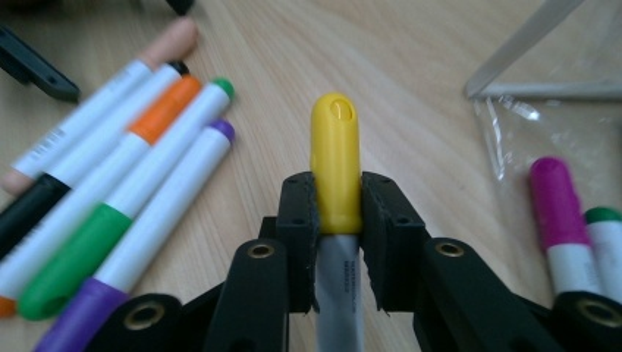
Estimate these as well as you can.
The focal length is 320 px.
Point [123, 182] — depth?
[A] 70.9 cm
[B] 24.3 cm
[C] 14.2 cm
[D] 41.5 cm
[C]
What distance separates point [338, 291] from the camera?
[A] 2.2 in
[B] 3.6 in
[B]
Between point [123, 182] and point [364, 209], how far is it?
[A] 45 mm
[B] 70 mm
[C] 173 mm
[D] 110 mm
[D]
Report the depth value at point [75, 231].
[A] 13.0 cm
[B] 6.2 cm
[A]
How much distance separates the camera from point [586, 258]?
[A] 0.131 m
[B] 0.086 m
[A]
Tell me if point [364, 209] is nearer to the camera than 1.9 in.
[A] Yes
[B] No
[B]
